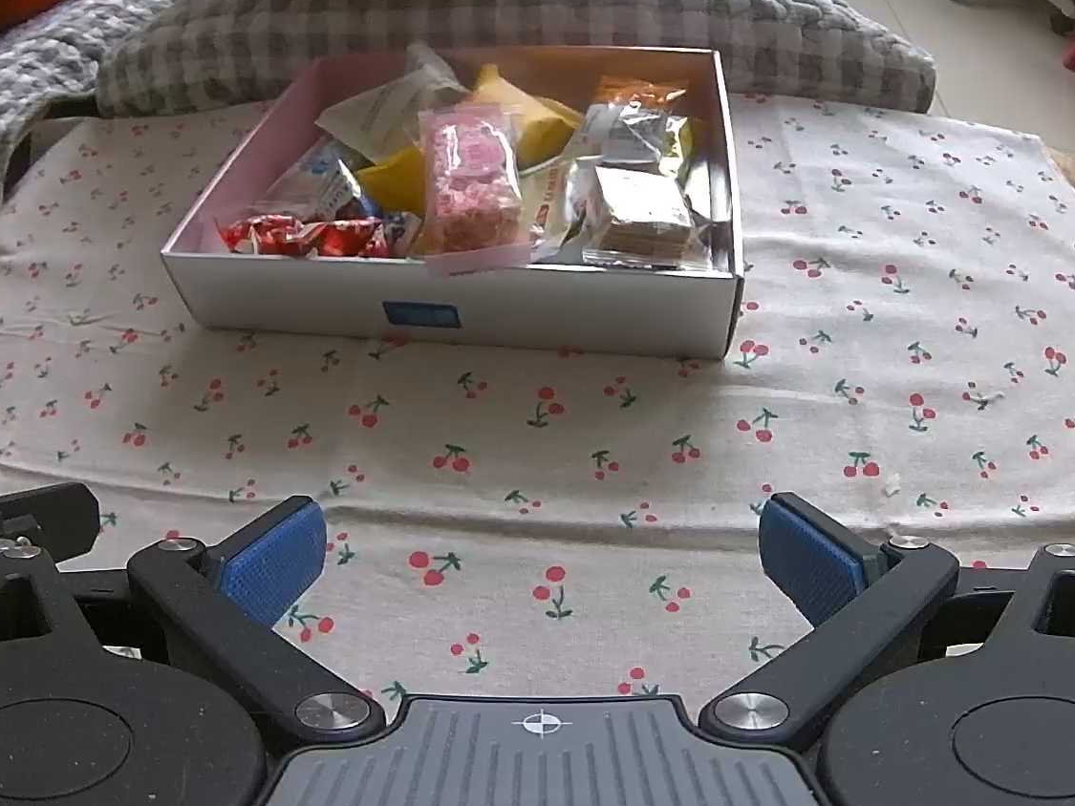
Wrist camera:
Q1. If the image were rotated by two quarter turns, would the cherry-print cloth at (953, 364) sit on the right or left?
A1. left

Q2. To tow the cherry-print cloth at (953, 364) further from the centre of the photo, which side of it should the rope be tied to, left or right?
A2. right

